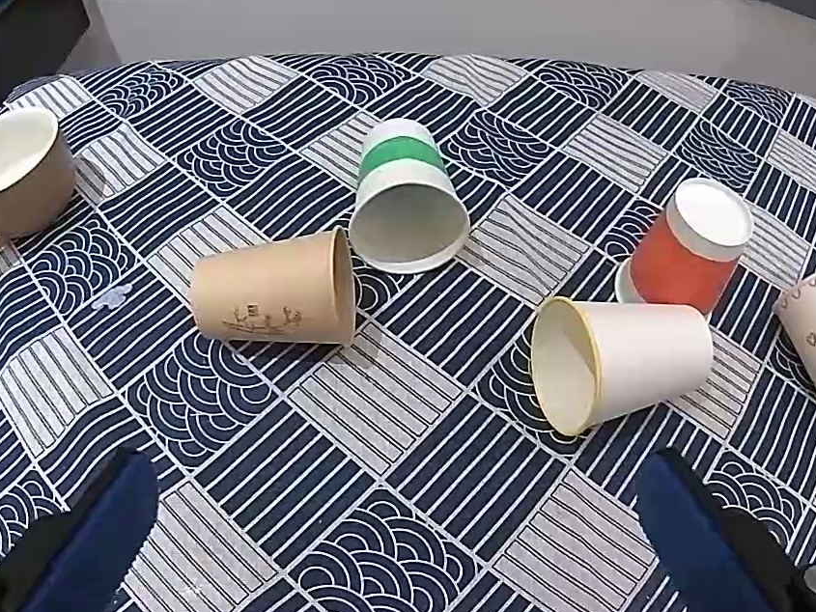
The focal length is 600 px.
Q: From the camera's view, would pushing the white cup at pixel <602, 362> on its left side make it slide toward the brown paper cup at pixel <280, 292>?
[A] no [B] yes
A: A
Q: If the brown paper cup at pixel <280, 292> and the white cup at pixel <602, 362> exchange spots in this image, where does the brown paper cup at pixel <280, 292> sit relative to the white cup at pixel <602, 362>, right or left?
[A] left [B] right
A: B
